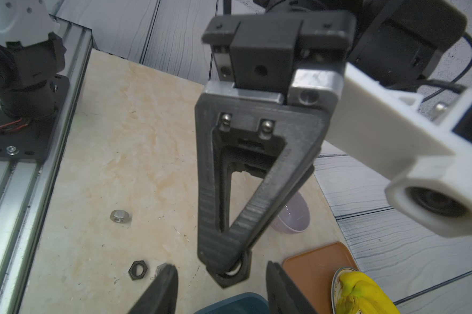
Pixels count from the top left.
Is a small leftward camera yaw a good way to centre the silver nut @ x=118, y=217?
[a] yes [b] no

a

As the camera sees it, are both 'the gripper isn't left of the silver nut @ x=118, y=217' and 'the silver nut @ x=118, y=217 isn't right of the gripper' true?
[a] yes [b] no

a

